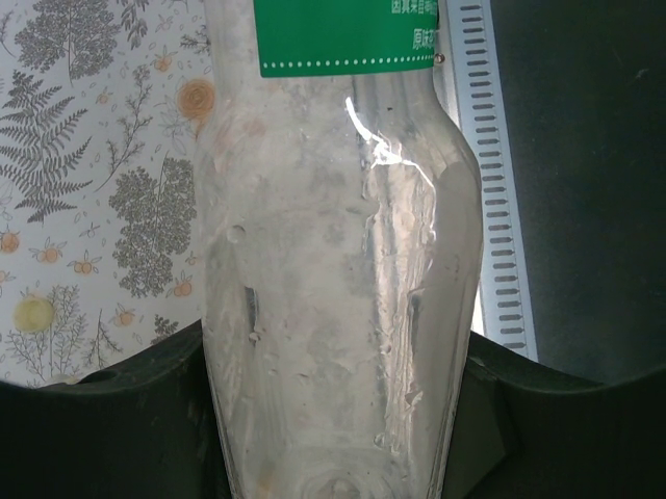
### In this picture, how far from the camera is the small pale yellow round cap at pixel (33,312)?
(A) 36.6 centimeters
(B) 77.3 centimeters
A

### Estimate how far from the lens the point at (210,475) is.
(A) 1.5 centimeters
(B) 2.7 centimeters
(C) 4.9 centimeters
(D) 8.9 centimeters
D

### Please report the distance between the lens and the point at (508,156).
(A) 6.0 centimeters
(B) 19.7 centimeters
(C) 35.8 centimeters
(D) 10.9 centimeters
C

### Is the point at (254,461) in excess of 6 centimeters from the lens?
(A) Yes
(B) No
A

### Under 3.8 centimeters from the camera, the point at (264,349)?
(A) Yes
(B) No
B

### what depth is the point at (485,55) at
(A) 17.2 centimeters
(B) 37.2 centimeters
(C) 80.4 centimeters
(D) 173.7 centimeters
B

